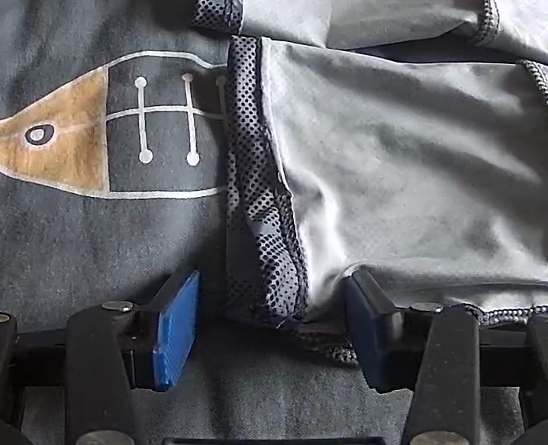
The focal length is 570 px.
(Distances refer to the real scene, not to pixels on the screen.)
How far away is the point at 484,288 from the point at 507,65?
87mm

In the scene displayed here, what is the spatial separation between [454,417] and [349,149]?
0.420 feet

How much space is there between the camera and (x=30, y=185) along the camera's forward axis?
6.39 inches

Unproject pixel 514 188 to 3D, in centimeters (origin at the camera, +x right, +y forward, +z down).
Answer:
(8.2, 18.3, -1.0)

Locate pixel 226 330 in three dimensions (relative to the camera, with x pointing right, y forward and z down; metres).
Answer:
(-0.013, 0.157, 0.030)

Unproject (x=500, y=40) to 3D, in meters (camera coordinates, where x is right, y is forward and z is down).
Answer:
(0.090, 0.204, -0.069)

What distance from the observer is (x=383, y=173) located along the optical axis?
0.186 m

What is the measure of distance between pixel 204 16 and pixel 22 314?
0.388 feet

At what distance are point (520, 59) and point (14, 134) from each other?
19.5cm

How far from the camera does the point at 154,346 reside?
0.101 metres

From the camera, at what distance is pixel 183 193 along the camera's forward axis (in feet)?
0.559

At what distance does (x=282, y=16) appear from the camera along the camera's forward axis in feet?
0.658

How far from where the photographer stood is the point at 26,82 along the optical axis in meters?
0.177

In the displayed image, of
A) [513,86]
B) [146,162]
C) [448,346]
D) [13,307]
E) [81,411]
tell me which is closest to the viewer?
[81,411]

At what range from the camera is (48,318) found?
0.486 ft

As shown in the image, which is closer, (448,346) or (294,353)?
(448,346)

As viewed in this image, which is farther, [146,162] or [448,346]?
[146,162]

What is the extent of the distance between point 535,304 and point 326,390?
71 mm

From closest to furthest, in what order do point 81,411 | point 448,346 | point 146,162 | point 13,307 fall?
point 81,411 < point 448,346 < point 13,307 < point 146,162

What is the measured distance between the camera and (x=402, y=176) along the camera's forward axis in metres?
0.187

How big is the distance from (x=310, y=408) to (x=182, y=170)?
8.0 cm

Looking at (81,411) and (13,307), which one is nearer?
(81,411)

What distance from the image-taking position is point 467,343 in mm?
90
